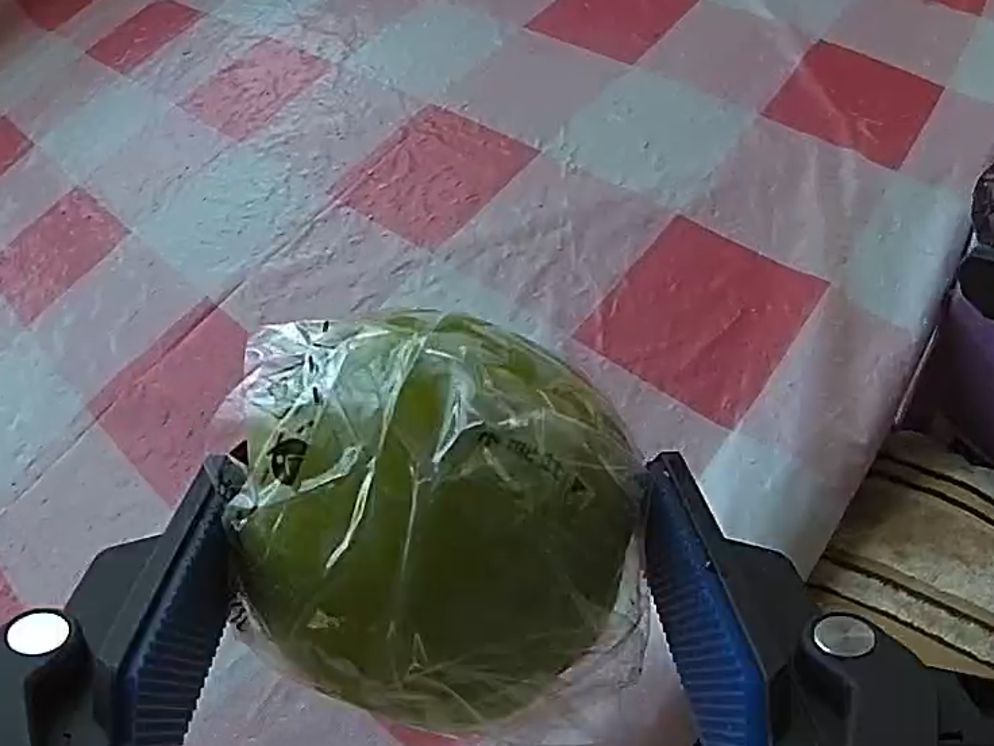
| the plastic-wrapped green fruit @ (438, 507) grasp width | 5cm |
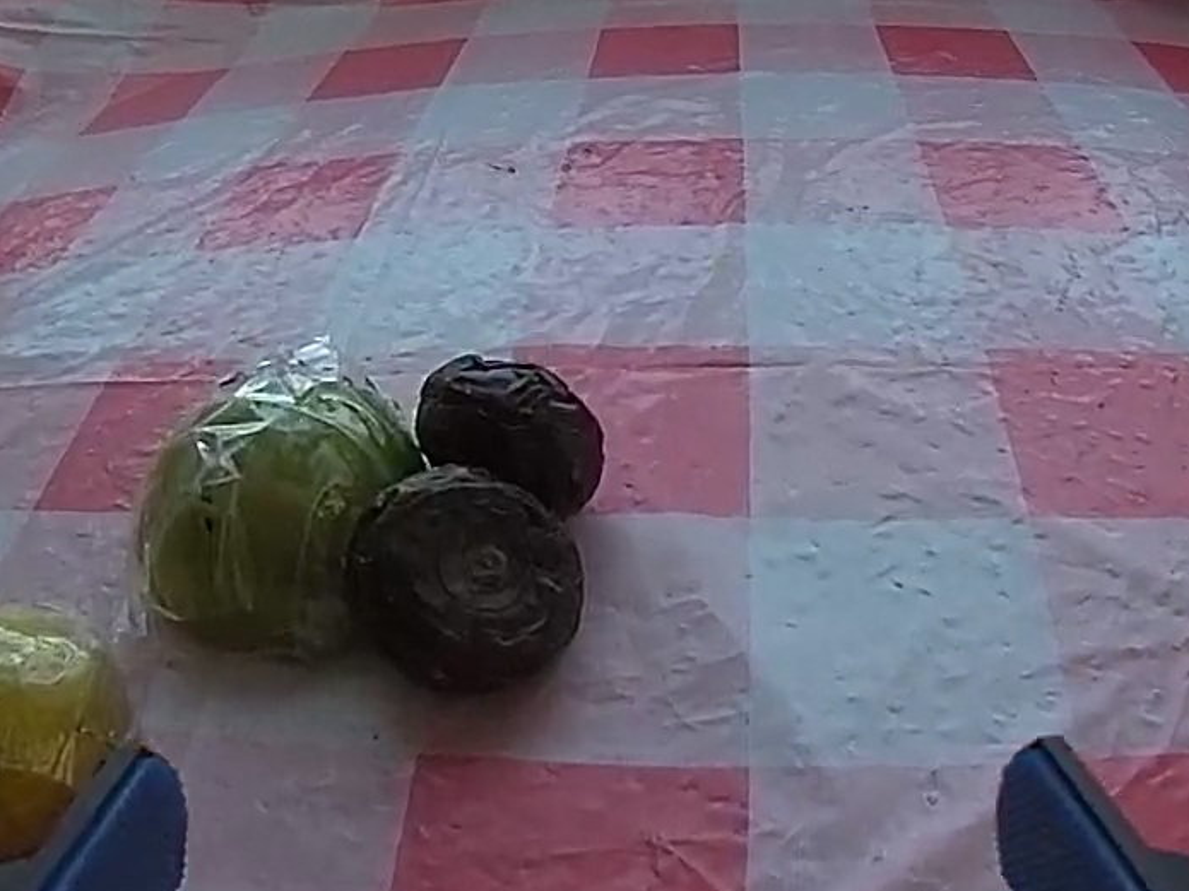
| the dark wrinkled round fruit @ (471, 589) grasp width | 4cm |
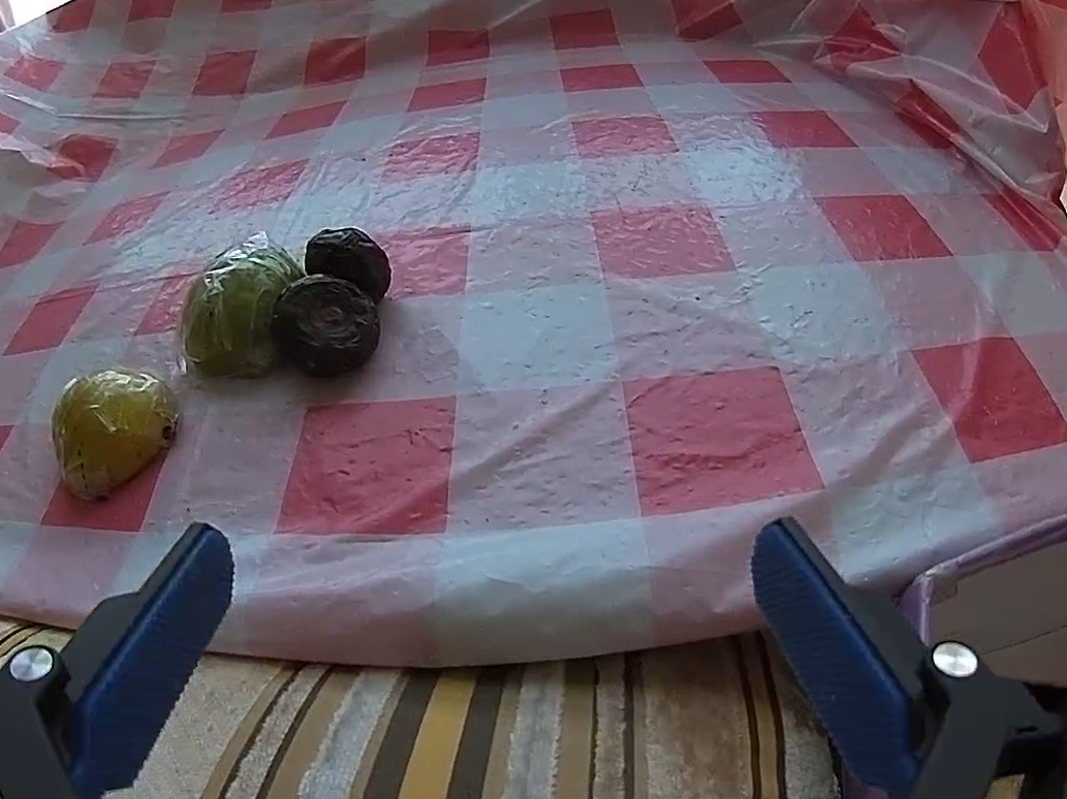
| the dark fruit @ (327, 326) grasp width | 4cm |
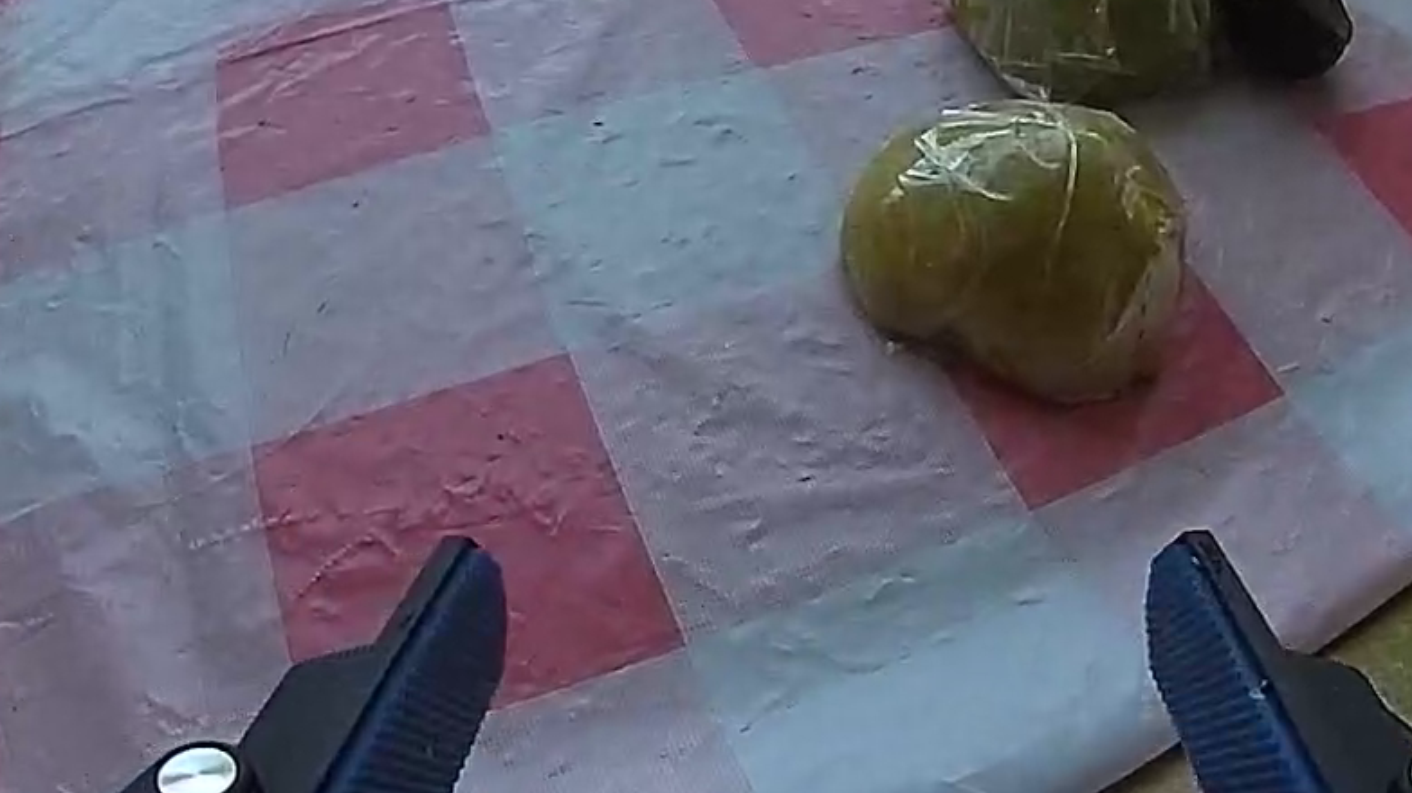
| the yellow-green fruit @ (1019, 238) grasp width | 6cm |
